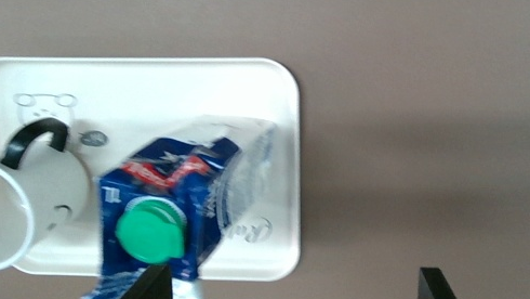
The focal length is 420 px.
<question>A vertical partition drawn in the image halfway between the white mug and the green cap at column 149, row 231 splits the picture in two. Which part holds the green cap at column 149, row 231: right or left?</question>
<answer>Right</answer>
<question>Wedging a spacer between the white mug and the green cap at column 149, row 231, should it be placed just left or right of the white mug in the image?</question>
<answer>Right</answer>
<question>Should the photographer's focus distance for the green cap at column 149, row 231 be set nearer or farther compared with that for the white mug?</question>
<answer>Nearer</answer>
<question>Moving straight from the camera at a steady speed, which of the green cap at column 149, row 231 or the white mug would be reached later?</question>
<answer>The white mug</answer>
